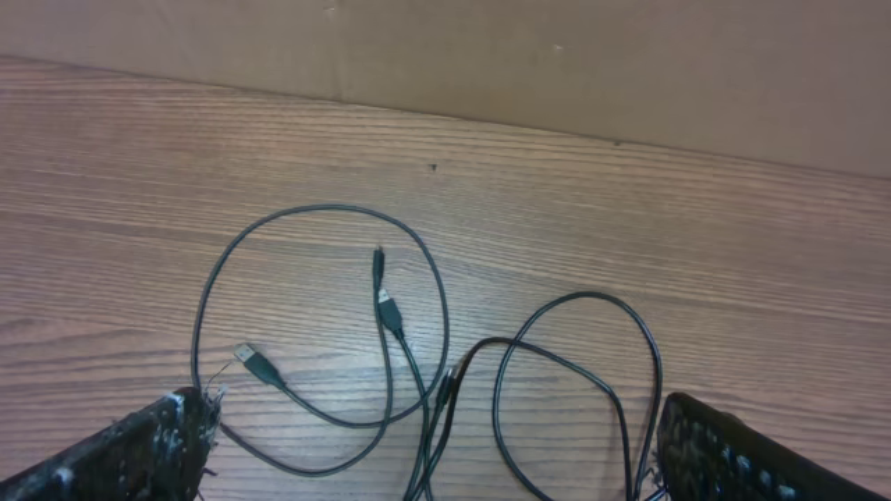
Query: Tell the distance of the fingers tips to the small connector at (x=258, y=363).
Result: The small connector at (x=258, y=363) is 0.328 meters away.
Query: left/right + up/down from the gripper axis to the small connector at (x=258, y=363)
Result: Shift 0.155 meters to the left and 0.174 meters down.
